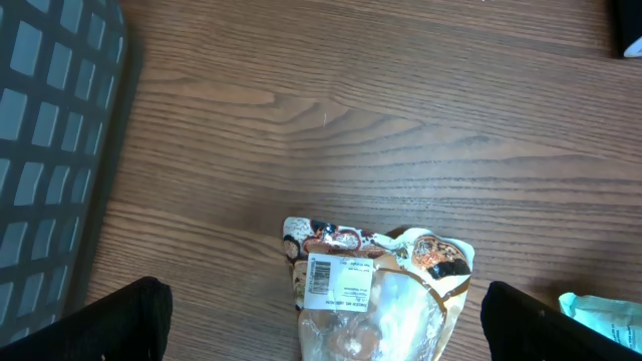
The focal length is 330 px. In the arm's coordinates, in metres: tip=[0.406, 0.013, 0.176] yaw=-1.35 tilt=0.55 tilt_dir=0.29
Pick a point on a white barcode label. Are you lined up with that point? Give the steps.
White barcode label: at (339, 275)
Where the gripper would land: (329, 243)
Error right in the image: about 0.008 m
Error up in the image: about -0.021 m
Image right, in the arm's axes = (cos(yaw), sin(yaw)) = (cos(-1.35), sin(-1.35)) = (0.219, -0.976)
Image up, in the arm's axes = (-sin(yaw), cos(yaw)) = (0.976, 0.219)
Move = error right * image right + error up * image up = 0.008 * (0.219, -0.976) + (-0.021) * (0.976, 0.219) = (-0.019, -0.012) m
New position = tip + move = (0.406, 0.013) + (-0.019, -0.012) = (0.387, 0.001) m
Distance to move = sqrt((-0.019)^2 + (-0.012)^2) = 0.022 m
Lined up (within 0.02 m)? 0.022 >= 0.02, so no
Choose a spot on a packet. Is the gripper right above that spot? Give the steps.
Packet: at (379, 285)
Where the gripper would land: (329, 243)
Error right in the image: about 0.038 m
Error up in the image: about -0.029 m
Image right, in the arm's axes = (cos(yaw), sin(yaw)) = (cos(-1.35), sin(-1.35)) = (0.219, -0.976)
Image up, in the arm's axes = (-sin(yaw), cos(yaw)) = (0.976, 0.219)
Move = error right * image right + error up * image up = 0.038 * (0.219, -0.976) + (-0.029) * (0.976, 0.219) = (-0.020, -0.043) m
New position = tip + move = (0.406, 0.013) + (-0.020, -0.043) = (0.386, -0.030) m
Distance to move = sqrt((-0.020)^2 + (-0.043)^2) = 0.047 m
Lined up (within 0.02 m)? 0.047 >= 0.02, so no
